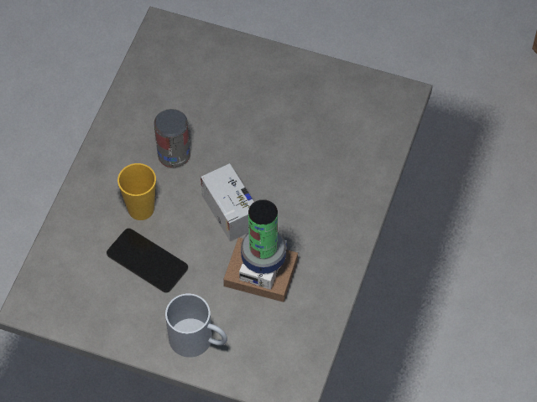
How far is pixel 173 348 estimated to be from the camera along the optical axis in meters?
2.840

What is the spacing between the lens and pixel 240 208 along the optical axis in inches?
114.98

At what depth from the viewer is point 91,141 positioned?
308.6cm

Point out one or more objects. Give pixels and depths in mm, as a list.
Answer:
- can (172, 138): 2956 mm

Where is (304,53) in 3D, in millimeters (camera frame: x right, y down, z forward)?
(77, -312, 3200)

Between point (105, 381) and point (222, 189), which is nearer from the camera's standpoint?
point (222, 189)

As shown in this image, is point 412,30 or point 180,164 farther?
point 412,30

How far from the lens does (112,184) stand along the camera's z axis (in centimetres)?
303.3

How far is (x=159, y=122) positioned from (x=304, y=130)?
0.318 meters

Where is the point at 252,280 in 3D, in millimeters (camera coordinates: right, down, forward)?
(-31, 150, 2869)

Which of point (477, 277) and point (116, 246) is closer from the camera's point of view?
point (116, 246)

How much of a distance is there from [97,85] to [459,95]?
0.931 metres

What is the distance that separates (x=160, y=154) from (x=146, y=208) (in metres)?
0.133

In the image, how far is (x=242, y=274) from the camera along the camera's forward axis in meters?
2.862

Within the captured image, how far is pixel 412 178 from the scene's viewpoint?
3763mm

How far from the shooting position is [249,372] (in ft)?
9.261

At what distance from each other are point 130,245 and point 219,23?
1.207 meters

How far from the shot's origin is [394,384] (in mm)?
3478
